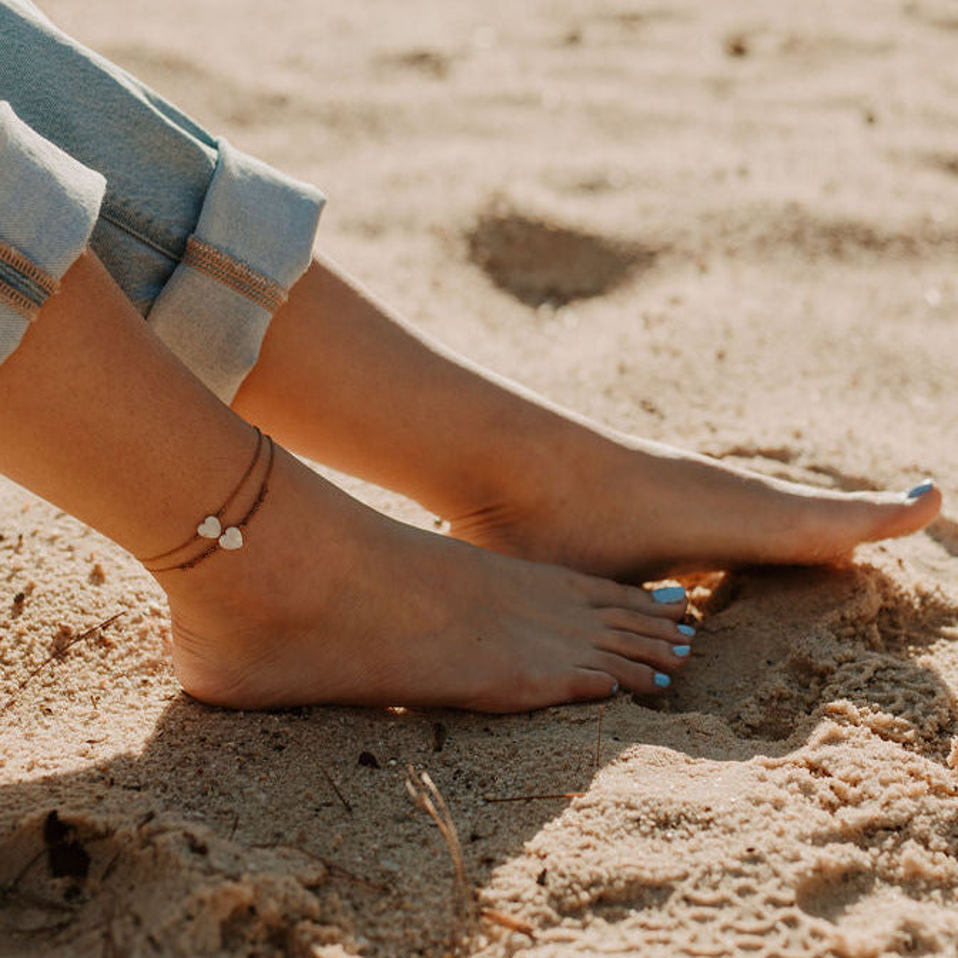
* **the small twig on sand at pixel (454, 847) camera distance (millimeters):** 688
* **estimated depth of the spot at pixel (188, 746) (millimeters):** 771
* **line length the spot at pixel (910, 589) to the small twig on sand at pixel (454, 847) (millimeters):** 313
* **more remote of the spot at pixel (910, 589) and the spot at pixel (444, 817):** spot at pixel (910, 589)
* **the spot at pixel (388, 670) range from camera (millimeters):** 810
